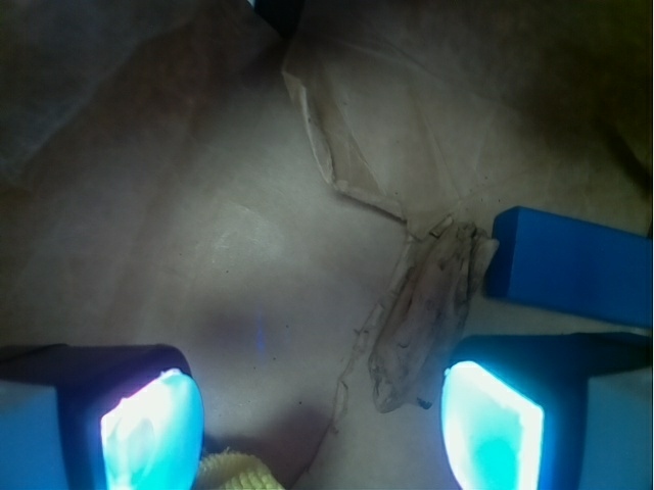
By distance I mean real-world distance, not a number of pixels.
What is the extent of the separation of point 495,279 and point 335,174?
0.200 ft

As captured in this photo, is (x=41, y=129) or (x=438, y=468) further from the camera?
(x=438, y=468)

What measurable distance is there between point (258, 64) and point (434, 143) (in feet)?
0.215

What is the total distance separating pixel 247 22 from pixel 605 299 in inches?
5.63

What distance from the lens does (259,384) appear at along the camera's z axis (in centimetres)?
11.1

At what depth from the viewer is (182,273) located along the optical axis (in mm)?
110

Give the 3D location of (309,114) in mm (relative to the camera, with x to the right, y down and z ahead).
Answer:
(0, -37, 91)

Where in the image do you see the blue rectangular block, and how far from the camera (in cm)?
[572,263], 9.9 cm

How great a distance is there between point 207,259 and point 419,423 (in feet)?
0.294

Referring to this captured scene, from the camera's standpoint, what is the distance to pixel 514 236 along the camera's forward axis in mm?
100

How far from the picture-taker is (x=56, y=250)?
0.283 ft

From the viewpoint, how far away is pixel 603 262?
9.8 centimetres

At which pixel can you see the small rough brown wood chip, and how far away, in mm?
(424, 311), 97 mm

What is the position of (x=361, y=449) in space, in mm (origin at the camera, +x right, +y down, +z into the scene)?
(17, 67, 110)

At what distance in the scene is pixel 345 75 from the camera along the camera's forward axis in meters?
0.111

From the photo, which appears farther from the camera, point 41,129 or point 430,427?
point 430,427

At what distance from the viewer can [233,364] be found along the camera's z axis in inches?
4.37

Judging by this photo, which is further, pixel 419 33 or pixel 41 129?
pixel 419 33

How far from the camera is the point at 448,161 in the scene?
0.115 metres
